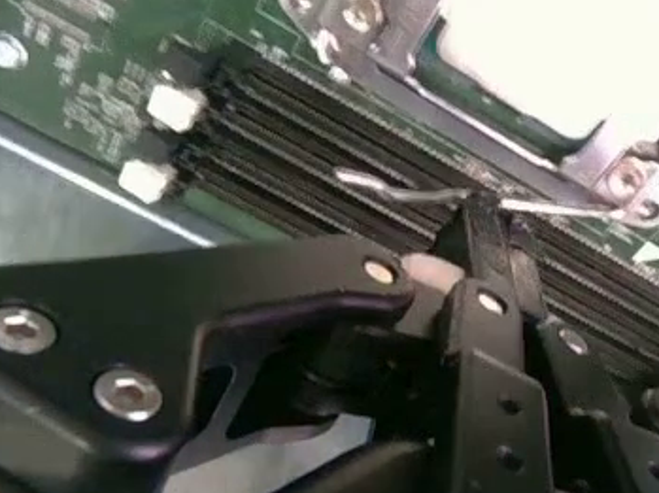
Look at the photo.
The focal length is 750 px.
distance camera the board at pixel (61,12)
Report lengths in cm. 17.5cm
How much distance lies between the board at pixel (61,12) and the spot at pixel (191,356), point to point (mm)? 122mm
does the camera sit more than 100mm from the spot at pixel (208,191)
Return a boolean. True
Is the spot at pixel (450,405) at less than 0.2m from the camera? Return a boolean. True
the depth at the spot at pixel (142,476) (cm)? 6.9cm
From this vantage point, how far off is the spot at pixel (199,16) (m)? 0.169m
